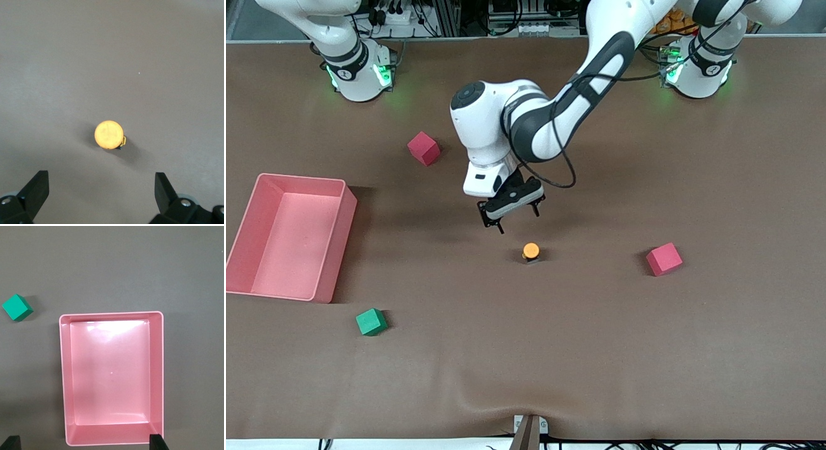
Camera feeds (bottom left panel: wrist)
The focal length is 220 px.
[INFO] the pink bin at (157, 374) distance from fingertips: 0.419 m
